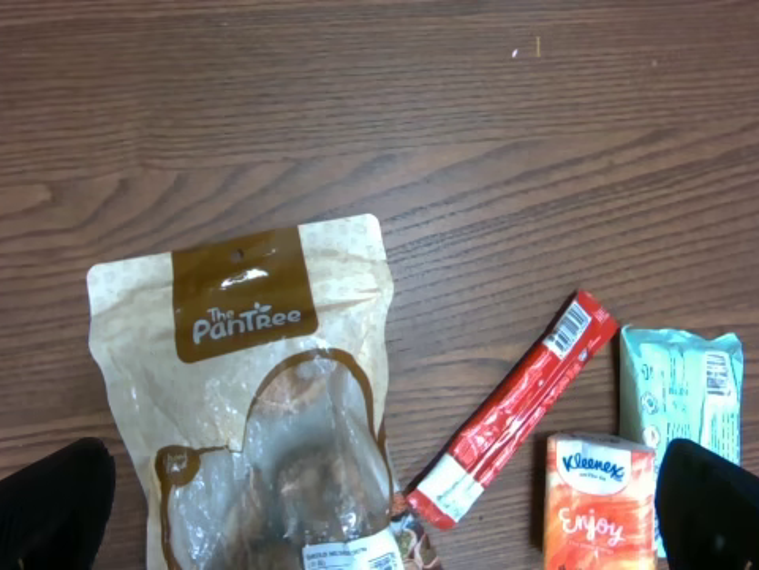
Q1. Any idea how wide the red stick sachet at <487, 442> is? [inches] Tell me briefly.
A1. Approximately 1.2 inches.

Q2. Give the true size of the red stick sachet at <487, 442> along its longest axis. [inches] Answer in a sentence.
A2. I'd put the red stick sachet at <487, 442> at 6.2 inches.

Q3. The red stick sachet at <487, 442> from the brown snack pouch at <237, 347>, distance? [inches] Answer in a sentence.
A3. It's about 5.7 inches.

Q4. Quick one: depth of the orange Kleenex tissue pack at <600, 480>? [inches] Tell me briefly.
A4. About 10.5 inches from the camera.

Q5. What distance is the teal packet at <680, 387> from the camera at? [inches] Tell me briefly.
A5. Estimated at 11.6 inches.

